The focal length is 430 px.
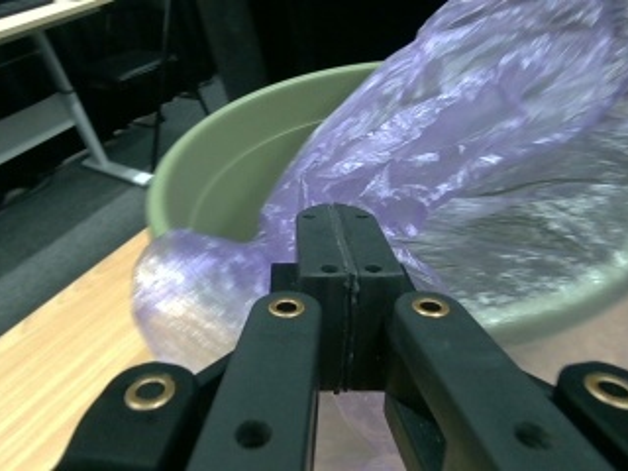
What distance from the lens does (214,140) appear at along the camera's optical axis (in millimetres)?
243

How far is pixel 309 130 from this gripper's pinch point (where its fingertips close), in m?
0.190

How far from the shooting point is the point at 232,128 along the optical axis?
25.3cm

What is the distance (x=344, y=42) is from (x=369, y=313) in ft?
4.265

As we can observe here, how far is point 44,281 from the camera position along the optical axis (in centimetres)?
143.1

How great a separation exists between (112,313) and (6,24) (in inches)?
53.25

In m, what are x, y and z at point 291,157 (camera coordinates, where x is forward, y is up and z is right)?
(0.289, 0.053, -0.016)

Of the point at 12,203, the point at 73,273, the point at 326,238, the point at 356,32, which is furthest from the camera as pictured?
the point at 12,203

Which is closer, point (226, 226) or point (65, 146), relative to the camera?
point (226, 226)

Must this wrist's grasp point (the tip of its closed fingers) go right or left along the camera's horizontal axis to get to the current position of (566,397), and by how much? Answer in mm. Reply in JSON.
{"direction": "right", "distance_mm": 29}

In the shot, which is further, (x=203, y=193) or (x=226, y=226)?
(x=226, y=226)

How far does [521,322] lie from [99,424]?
0.099m

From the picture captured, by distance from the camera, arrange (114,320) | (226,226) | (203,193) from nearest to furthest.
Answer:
(203,193), (226,226), (114,320)

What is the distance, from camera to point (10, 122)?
1672 millimetres

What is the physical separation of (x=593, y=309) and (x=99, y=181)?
6.896 ft

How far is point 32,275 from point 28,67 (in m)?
0.967

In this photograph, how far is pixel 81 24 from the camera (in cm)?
187.3

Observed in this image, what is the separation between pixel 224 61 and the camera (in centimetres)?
141.4

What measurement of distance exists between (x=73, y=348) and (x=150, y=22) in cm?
221.8

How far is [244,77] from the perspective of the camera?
1.453 metres

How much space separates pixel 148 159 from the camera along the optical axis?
6.471ft

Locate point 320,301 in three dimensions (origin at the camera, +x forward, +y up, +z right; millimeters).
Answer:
(85, -13, 1)

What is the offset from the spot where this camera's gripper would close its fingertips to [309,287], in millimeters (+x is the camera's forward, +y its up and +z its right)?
(-29, -3, -6)

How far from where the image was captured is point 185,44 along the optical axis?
2.002 m

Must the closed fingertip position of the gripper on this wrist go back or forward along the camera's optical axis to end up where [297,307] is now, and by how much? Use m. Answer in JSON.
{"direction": "back", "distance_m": 0.038}

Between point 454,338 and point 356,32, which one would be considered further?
point 356,32

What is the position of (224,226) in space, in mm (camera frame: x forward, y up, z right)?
(254, 5, -54)
